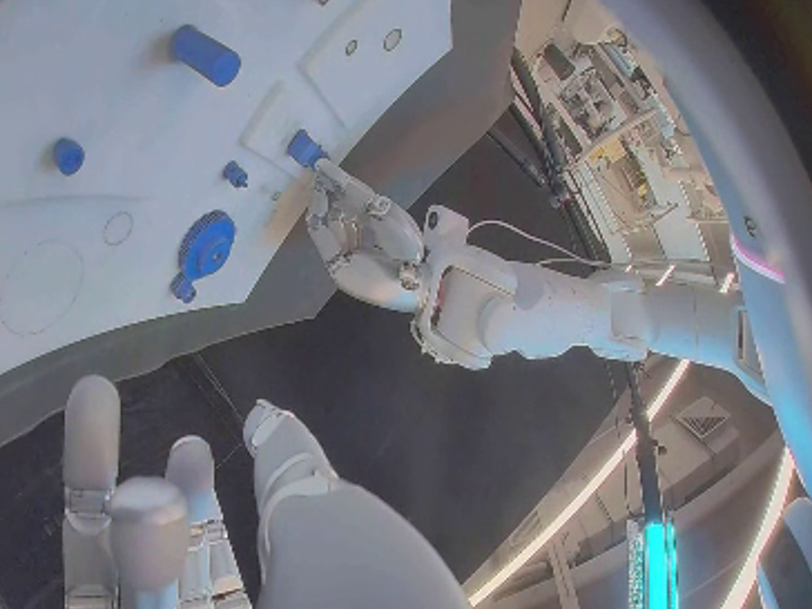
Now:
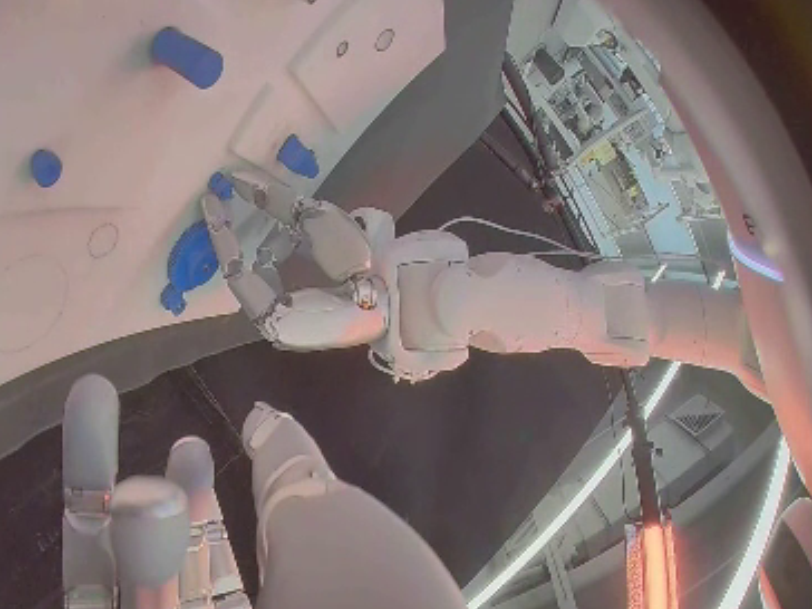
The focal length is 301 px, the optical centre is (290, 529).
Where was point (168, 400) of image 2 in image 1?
[174, 388]
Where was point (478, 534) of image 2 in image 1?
[481, 527]
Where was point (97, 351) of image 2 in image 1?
[110, 335]
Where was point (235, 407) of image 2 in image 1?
[241, 395]
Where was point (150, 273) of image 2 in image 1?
[162, 261]
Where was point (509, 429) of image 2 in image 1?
[514, 423]
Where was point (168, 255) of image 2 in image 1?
[180, 244]
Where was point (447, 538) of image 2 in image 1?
[450, 530]
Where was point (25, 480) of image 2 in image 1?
[32, 466]
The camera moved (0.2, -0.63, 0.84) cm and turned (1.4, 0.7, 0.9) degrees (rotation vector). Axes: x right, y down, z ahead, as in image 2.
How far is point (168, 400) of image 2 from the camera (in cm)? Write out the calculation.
In image 1: (174, 388)
Lens distortion: too large to triangulate
Estimated depth ≈ 93.4 cm
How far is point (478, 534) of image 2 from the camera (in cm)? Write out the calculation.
In image 1: (481, 527)
Lens distortion: too large to triangulate
Estimated depth ≈ 100.4 cm
